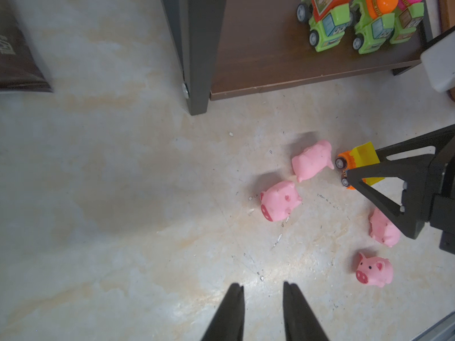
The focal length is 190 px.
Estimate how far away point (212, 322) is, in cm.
6.7
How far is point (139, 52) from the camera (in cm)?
16.5
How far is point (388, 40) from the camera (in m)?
0.211
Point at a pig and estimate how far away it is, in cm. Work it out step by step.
Pixel: (309, 162)
Edge pixels: (293, 168), (330, 153)
Apparent span = √((330 − 293)² + (168 − 153)²) = 40 px
True span ≈ 4.0 cm
Distance from the camera = focal length × true span ÷ apparent span = 190 × 4.0 ÷ 40 = 19.0 cm
